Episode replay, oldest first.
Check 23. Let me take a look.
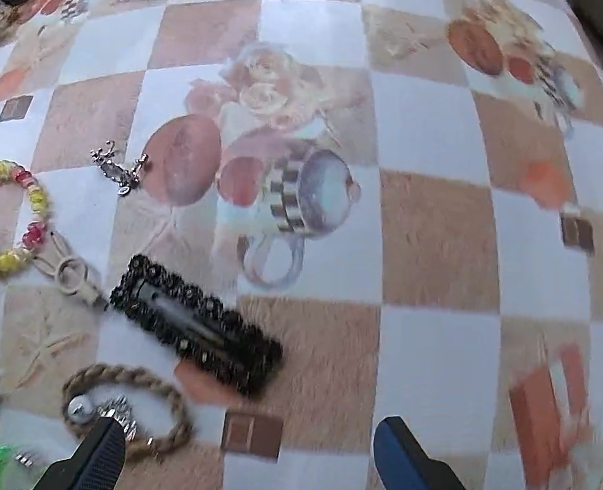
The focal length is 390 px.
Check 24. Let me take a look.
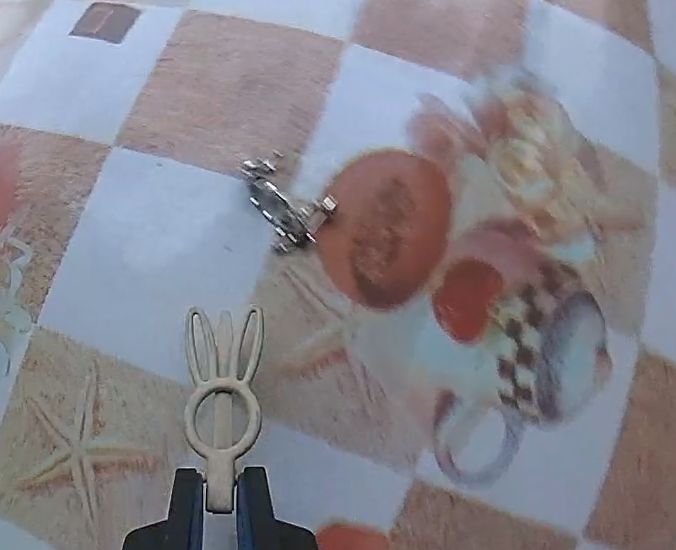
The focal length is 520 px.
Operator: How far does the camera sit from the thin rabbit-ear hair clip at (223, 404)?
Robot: about 0.124 meters
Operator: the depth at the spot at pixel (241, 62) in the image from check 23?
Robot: about 0.207 meters
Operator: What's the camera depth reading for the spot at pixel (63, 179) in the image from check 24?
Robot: about 0.160 meters
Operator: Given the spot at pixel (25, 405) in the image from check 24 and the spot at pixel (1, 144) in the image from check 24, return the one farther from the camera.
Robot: the spot at pixel (1, 144) in the image from check 24
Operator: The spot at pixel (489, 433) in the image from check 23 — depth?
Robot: about 0.155 meters
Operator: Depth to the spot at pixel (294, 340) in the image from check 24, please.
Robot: about 0.151 meters
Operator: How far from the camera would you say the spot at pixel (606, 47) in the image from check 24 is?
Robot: about 0.191 meters
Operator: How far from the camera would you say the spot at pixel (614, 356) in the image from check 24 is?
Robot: about 0.157 meters
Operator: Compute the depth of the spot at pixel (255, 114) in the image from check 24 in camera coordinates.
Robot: about 0.170 meters
